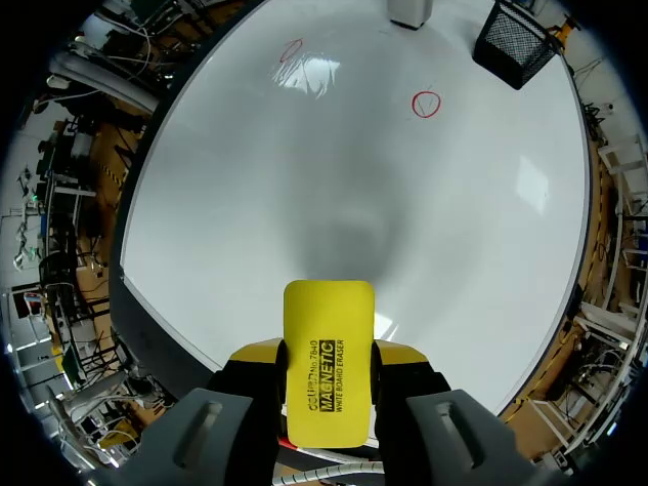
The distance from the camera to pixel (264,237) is 7.2 in.
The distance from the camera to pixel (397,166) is 6.4 in.
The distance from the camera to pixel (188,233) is 7.8 in.
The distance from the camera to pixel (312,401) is 3.4 in.
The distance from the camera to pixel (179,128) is 8.0 in.
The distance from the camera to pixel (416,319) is 6.4 in.
